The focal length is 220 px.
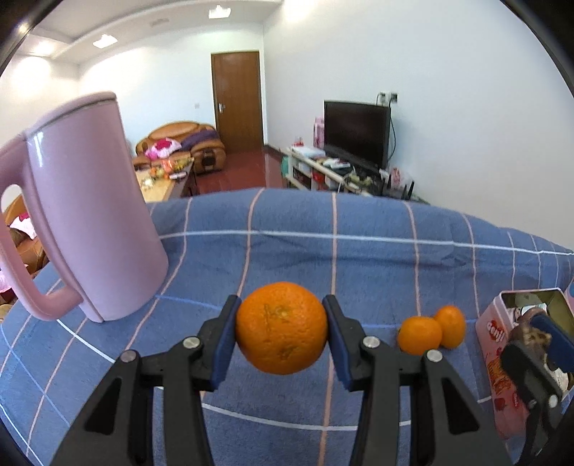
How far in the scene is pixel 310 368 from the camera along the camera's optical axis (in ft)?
0.484

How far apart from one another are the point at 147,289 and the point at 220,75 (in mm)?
4160

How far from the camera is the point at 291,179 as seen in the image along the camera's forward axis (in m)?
2.272

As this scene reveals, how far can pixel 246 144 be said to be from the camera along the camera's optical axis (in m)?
3.774

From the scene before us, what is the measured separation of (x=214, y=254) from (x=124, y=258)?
102 millimetres

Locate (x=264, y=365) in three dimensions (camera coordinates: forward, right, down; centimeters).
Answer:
(8.6, -0.7, 5.3)

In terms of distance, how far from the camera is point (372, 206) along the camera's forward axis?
0.733 feet

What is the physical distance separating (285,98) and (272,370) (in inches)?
132.19

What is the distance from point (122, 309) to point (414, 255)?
30.9 cm

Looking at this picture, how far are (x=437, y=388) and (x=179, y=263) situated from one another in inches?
10.44

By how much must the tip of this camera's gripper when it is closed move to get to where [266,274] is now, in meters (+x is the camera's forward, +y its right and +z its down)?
(0.089, -0.014, -0.005)

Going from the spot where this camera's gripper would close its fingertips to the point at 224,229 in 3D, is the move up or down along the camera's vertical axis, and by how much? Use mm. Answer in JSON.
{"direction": "up", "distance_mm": 52}

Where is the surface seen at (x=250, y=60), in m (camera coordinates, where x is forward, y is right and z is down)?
(2.899, -0.536, -3.352)

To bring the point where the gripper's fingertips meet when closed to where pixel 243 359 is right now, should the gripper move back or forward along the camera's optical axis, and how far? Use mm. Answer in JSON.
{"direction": "forward", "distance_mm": 23}

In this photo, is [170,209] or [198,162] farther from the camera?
[198,162]

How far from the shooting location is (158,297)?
205 mm

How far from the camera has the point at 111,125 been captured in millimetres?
126

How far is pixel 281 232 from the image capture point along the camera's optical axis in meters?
0.227

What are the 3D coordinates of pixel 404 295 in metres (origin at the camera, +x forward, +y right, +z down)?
(0.189, 0.122, 0.050)

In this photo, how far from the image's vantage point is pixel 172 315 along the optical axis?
0.186m

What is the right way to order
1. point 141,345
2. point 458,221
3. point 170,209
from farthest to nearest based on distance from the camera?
point 170,209
point 458,221
point 141,345

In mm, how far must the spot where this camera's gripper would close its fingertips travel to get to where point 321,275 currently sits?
90

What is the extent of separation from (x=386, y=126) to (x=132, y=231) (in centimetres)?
145.2

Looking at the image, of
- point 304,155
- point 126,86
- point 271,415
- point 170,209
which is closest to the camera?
point 271,415

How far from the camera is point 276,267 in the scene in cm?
22.2

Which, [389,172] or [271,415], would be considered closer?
[271,415]

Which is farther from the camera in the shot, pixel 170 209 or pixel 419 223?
pixel 170 209
